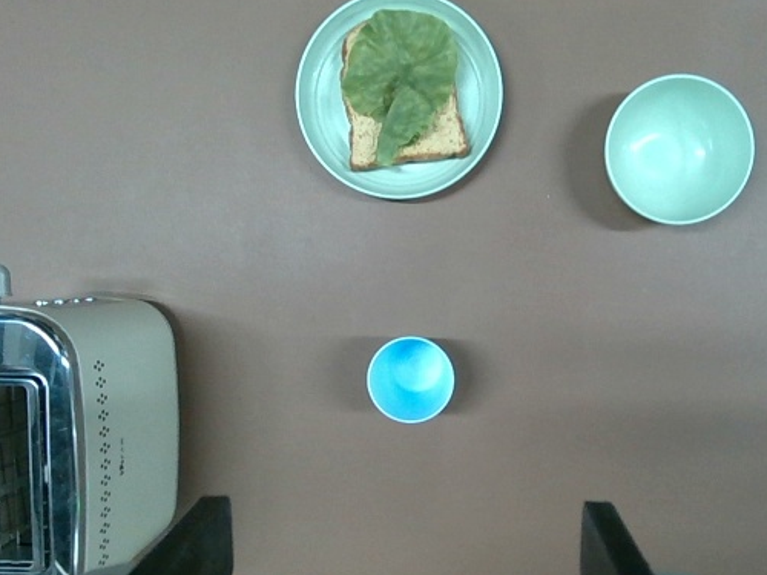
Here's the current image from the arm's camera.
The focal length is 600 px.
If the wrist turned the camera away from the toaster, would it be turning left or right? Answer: right
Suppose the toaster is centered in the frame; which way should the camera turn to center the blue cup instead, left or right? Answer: right
